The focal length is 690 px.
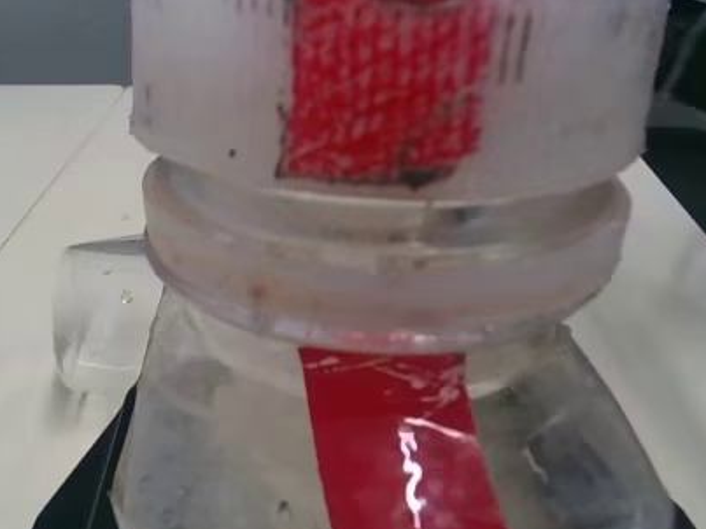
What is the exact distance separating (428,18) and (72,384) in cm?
26.8

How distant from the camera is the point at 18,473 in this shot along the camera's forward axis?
0.819 ft

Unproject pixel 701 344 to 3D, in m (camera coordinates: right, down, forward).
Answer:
(0.159, 0.037, 0.337)

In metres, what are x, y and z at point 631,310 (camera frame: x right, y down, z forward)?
(0.135, 0.023, 0.357)

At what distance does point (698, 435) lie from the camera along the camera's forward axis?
28.6 centimetres

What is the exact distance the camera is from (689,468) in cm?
27.1

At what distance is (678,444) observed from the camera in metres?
0.281

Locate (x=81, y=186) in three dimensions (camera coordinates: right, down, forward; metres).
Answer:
(-0.183, -0.053, 0.456)

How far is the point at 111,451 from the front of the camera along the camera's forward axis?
6.8 cm

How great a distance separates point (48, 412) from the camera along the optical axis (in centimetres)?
27.6

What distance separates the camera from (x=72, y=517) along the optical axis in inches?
2.44

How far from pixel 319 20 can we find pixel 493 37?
0.015 meters

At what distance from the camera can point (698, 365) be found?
323 millimetres

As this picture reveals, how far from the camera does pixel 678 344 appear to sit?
1.104 ft
